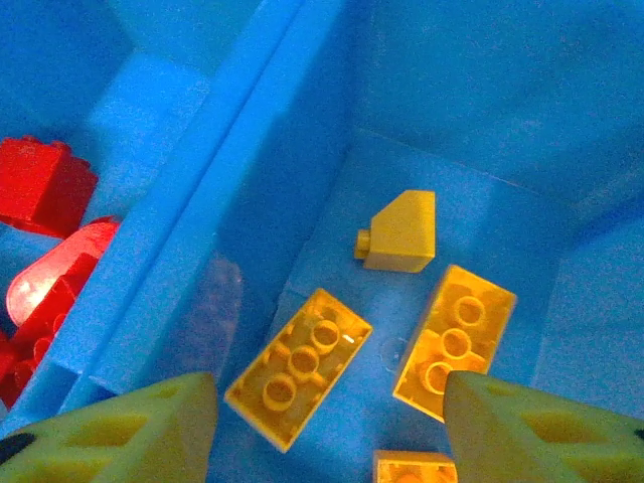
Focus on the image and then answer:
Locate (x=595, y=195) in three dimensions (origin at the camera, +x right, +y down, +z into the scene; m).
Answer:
(0.131, -0.024, 0.188)

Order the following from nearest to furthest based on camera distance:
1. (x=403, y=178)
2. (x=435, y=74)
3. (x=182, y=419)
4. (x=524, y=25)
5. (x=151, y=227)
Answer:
(x=182, y=419)
(x=151, y=227)
(x=524, y=25)
(x=435, y=74)
(x=403, y=178)

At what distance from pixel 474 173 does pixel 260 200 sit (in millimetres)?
146

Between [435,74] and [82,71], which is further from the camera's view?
[82,71]

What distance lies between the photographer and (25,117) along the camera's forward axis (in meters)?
0.196

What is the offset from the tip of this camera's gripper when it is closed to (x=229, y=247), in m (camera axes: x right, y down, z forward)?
(-0.026, -0.034, 0.012)

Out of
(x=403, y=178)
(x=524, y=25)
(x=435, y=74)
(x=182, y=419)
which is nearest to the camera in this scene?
(x=182, y=419)

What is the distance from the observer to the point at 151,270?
0.091m

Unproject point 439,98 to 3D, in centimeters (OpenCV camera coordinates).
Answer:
(5.3, -6.7, 17.9)

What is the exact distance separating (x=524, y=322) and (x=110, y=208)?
0.732 ft

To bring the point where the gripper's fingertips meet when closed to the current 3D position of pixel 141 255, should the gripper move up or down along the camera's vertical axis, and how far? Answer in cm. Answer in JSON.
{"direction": "up", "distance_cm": 3.2}

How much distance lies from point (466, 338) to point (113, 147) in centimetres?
21.1

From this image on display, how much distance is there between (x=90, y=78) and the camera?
0.222 metres

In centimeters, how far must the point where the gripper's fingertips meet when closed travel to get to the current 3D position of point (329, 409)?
9.8

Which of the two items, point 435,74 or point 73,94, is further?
point 73,94

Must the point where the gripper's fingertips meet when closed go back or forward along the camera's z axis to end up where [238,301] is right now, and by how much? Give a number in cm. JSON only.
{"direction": "forward", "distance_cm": 3.9}

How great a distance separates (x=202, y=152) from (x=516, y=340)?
168 mm

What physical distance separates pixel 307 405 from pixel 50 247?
161 mm

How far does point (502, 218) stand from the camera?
20.8 centimetres

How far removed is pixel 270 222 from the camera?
132 millimetres

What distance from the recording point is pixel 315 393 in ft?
0.482

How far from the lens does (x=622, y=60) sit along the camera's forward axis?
13.2cm

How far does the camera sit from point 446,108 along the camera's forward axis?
0.602 ft

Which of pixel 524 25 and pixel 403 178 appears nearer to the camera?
pixel 524 25

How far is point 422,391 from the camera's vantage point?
0.495ft

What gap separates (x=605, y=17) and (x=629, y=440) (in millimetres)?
127

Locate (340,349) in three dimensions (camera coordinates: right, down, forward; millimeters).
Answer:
(7, 40, 153)
